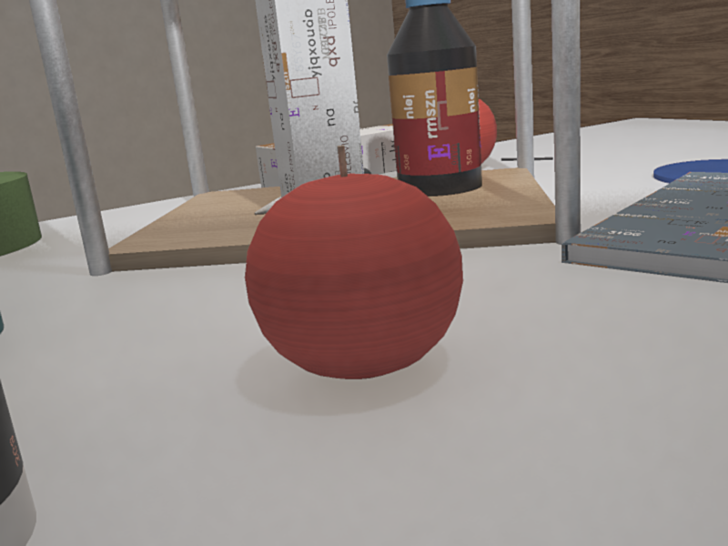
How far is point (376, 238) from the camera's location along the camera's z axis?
209 millimetres

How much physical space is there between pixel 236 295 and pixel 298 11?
0.164m

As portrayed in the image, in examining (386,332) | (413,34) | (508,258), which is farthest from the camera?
(413,34)

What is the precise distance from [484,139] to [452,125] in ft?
0.456

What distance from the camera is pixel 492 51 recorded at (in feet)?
13.678

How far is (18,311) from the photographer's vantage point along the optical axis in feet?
1.169

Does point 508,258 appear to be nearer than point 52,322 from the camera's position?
No

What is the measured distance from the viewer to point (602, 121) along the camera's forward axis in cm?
374.5

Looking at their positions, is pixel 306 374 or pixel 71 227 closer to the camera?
pixel 306 374

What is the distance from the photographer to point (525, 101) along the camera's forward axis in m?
0.537

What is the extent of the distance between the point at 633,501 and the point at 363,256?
9.6 cm

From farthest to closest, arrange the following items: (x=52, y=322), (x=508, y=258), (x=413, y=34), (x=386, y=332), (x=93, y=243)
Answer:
(x=413, y=34) → (x=93, y=243) → (x=508, y=258) → (x=52, y=322) → (x=386, y=332)

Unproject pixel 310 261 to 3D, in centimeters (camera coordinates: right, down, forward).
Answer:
(-1.6, -0.3, 20.9)

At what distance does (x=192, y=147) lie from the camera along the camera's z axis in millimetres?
574

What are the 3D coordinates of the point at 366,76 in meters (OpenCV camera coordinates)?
(0.015, -1.305, 4.653)

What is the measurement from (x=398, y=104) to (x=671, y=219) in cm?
19.6

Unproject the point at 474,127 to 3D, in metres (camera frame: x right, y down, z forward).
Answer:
(0.075, -0.099, 0.477)

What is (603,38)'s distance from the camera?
361.9 cm

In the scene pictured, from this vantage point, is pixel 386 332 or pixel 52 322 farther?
pixel 52 322

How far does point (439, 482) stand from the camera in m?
0.181

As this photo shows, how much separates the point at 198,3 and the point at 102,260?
12.431 feet

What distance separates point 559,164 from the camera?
0.365 meters

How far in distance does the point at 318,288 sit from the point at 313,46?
23.1 centimetres
